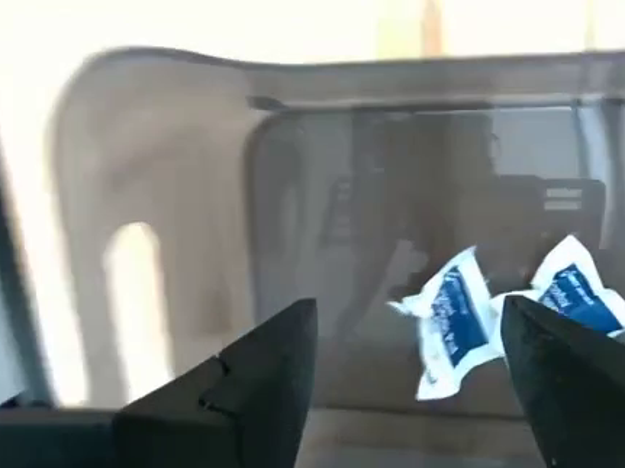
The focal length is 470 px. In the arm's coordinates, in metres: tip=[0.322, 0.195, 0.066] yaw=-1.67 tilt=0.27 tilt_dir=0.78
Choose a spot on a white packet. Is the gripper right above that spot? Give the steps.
White packet: pixel (450, 309)
Where the gripper would land: (427, 254)
Error right in the picture ≈ 0.010 m
Error up in the picture ≈ -0.016 m
Picture right, in the arm's axes = (cos(yaw), sin(yaw)) = (cos(-1.67), sin(-1.67)) = (-0.099, -0.995)
Picture up, in the arm's axes = (-sin(yaw), cos(yaw)) = (0.995, -0.099)
Move = error right × picture right + error up × picture up = 0.010 × (-0.099, -0.995) + (-0.016) × (0.995, -0.099) = (-0.017, -0.008) m
New position = tip + move = (0.322, 0.195) + (-0.017, -0.008) = (0.305, 0.187) m
Distance to move = √((-0.017)² + (-0.008)²) = 0.019 m
Lined up (within 0.02 m)? 0.019 < 0.02, so yes
